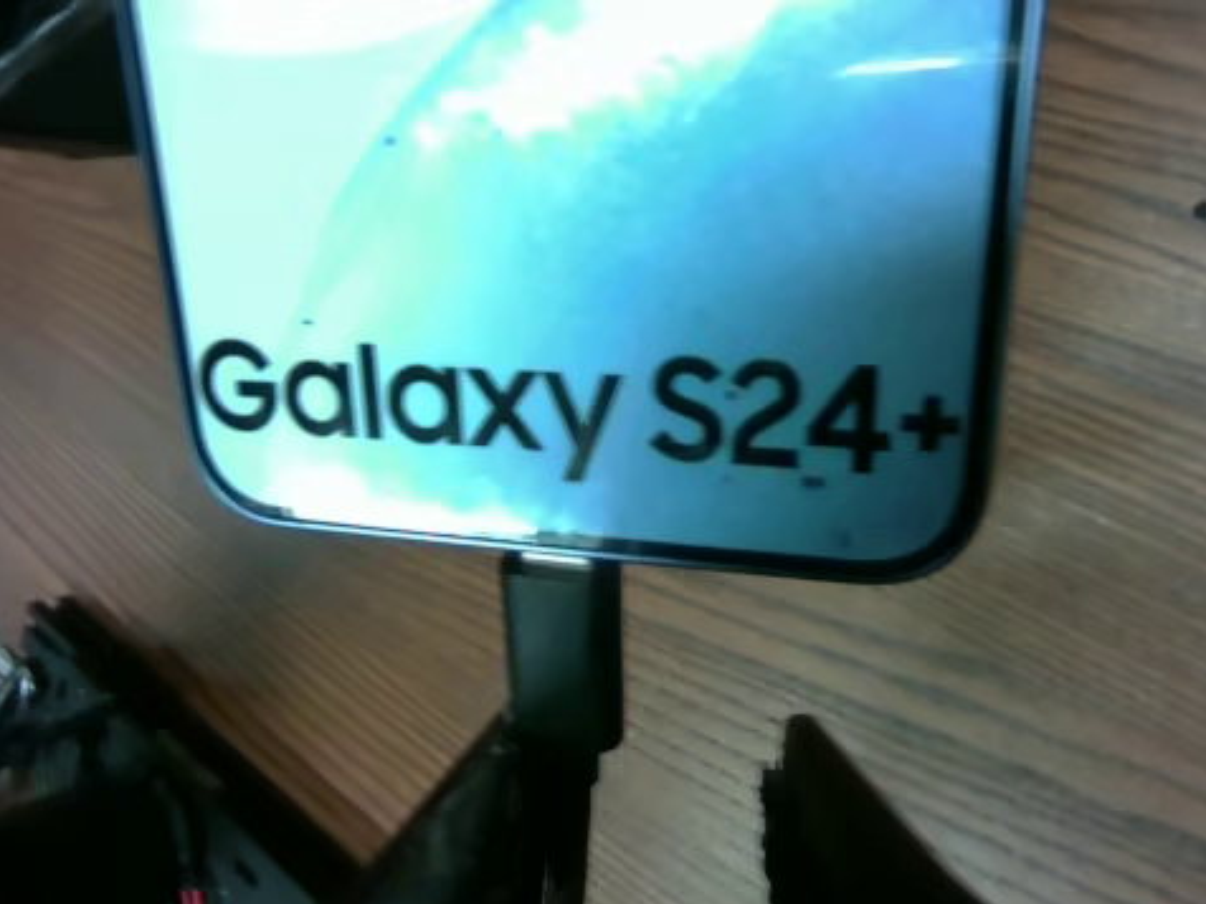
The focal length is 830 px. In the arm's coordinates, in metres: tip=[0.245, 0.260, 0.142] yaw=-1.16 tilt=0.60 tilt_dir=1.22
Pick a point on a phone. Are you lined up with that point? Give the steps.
Phone: at (591, 239)
Going straight down, the gripper lands at: (918, 561)
Offset right in the image ≈ 0.007 m (measured parallel to the ground, though from here the point appears left of the landing spot)
Offset up in the image ≈ 0.053 m
Image right, in the arm's axes = (cos(yaw), sin(yaw)) = (cos(-1.16), sin(-1.16)) = (0.399, -0.917)
Image up, in the arm's axes = (-sin(yaw), cos(yaw)) = (0.917, 0.399)
Move = offset right * image right + offset up * image up = 0.007 * (0.399, -0.917) + 0.053 * (0.917, 0.399) = (0.051, 0.015) m
Goal = tip + move = (0.245, 0.260) + (0.051, 0.015) = (0.296, 0.275) m
Length of the move = sqrt(0.051^2 + 0.015^2) = 0.053 m
Lined up (within 0.02 m)? 0.053 >= 0.02, so no
